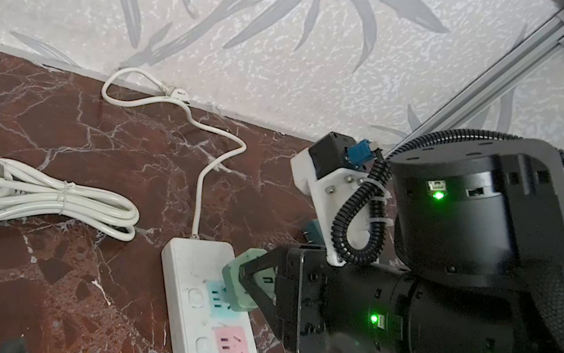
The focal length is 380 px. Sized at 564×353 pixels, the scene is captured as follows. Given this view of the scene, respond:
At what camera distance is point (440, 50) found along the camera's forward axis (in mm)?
725

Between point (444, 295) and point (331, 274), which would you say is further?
point (331, 274)

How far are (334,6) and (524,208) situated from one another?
45.1 centimetres

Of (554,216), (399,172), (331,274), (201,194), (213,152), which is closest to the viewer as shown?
(554,216)

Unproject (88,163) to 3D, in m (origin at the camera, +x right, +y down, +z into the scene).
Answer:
(-0.226, -0.012, 0.410)

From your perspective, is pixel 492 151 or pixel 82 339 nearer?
pixel 492 151

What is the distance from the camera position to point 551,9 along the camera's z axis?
72.5 centimetres

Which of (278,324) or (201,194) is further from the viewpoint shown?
(201,194)

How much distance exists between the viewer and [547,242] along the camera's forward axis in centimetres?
21.0

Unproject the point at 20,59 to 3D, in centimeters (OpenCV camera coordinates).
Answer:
(-33.7, -14.2, 42.3)

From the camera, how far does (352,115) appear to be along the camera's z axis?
78.6 cm

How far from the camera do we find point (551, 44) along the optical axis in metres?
0.735

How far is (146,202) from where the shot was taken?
0.437 metres

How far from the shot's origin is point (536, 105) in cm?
76.1

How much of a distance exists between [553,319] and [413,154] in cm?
8.6

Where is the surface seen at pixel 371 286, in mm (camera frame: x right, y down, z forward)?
(52, 64, 274)

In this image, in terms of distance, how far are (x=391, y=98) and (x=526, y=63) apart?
204mm

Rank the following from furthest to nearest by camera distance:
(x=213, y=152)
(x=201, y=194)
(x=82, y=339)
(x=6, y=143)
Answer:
(x=213, y=152) → (x=201, y=194) → (x=6, y=143) → (x=82, y=339)

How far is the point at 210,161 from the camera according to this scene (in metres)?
0.546

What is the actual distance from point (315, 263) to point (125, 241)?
0.206 metres

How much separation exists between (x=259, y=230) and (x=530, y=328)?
1.121ft

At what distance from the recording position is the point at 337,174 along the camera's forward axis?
306 mm

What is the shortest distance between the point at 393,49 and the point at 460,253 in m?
0.532
